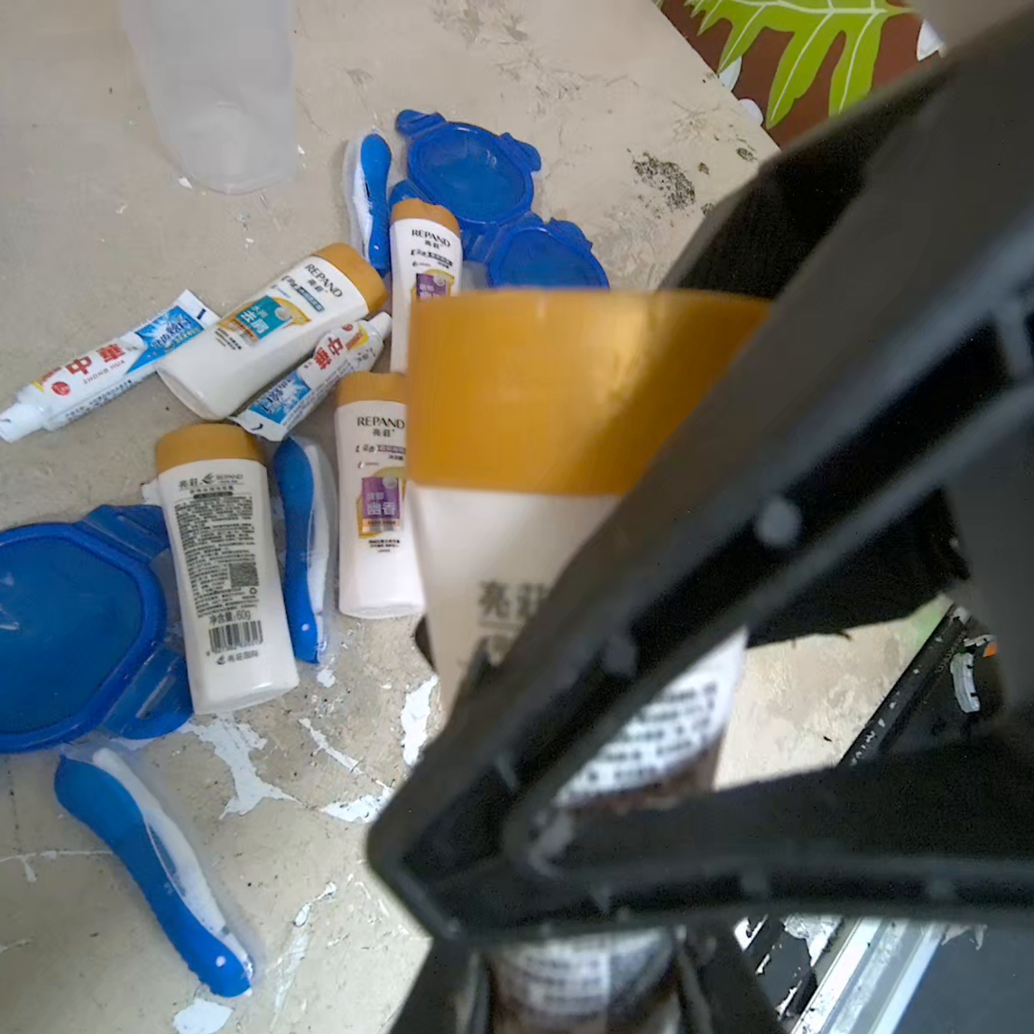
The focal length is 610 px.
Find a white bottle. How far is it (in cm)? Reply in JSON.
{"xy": [215, 498], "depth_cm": 26.4}
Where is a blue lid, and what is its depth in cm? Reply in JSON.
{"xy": [40, 622], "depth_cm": 24.1}
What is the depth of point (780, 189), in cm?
8.0
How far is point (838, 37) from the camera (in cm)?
55.2
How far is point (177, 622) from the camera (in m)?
0.254
